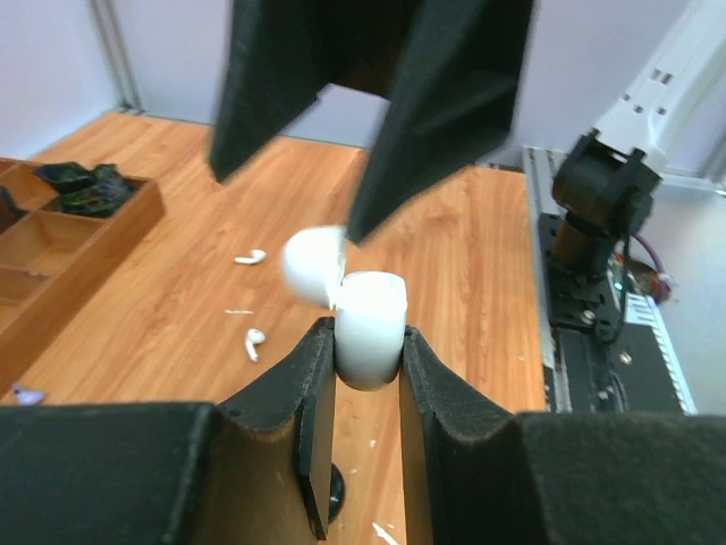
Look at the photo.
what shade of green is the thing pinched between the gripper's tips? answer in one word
white
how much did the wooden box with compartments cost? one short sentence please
i can't tell its price from a photo.
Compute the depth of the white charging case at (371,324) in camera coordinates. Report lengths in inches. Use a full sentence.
Seen from the camera, the white charging case at (371,324) lies at a depth of 4.6 in.
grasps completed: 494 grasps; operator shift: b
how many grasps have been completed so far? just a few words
494 grasps
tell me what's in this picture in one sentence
a dark gripper holds a small rounded white object above a wooden table with a few small white pieces on it, with a compartmented wooden box on the left and a robot arm on the right.
